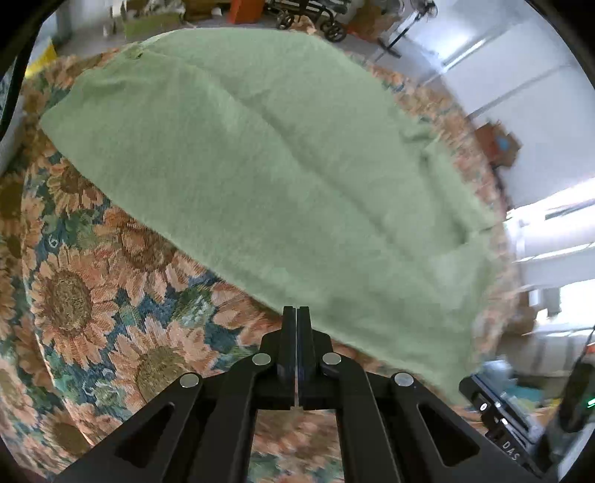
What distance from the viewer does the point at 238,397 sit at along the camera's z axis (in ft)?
0.17

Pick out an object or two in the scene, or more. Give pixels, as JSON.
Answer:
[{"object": "sunflower bed", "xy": [74, 297]}, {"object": "green shirt", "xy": [268, 178]}]

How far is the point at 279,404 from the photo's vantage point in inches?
2.25

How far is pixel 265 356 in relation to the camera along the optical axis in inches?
2.83

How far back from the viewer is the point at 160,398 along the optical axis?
0.154 feet
